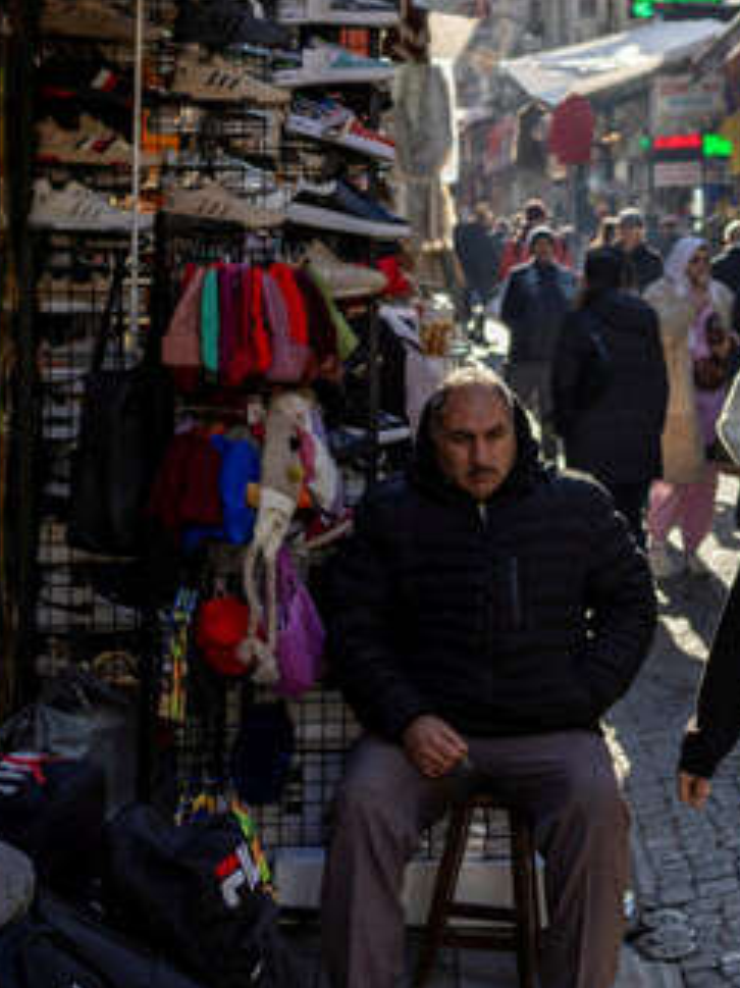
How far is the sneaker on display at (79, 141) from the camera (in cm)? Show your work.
Edge pixels: (37, 142), (132, 147)
Physical size ≈ 29.1 cm
Apparent size = √((132 - 37)² + (147 - 142)²) = 95 px
Focal length ≈ 2150 px
Distance from the camera = focal length × physical size / apparent size = 2150 × 29.1 / 95 = 658.6 cm
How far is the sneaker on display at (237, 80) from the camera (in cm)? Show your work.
Edge pixels: (170, 81), (289, 94)
Physical size ≈ 37.0 cm
Apparent size = √((289 - 170)² + (94 - 81)²) = 120 px
Distance from the camera = focal length × physical size / apparent size = 2150 × 37.0 / 120 = 662.9 cm
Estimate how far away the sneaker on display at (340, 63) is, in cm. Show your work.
Edge pixels: (273, 72), (394, 65)
Physical size ≈ 38.4 cm
Apparent size = √((394 - 273)² + (72 - 65)²) = 121 px
Distance from the camera = focal length × physical size / apparent size = 2150 × 38.4 / 121 = 682.3 cm
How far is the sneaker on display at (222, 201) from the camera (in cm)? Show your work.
Edge pixels: (166, 190), (284, 211)
Physical size ≈ 36.4 cm
Apparent size = √((284 - 166)² + (211 - 190)²) = 120 px
Distance from the camera = focal length × physical size / apparent size = 2150 × 36.4 / 120 = 652.2 cm
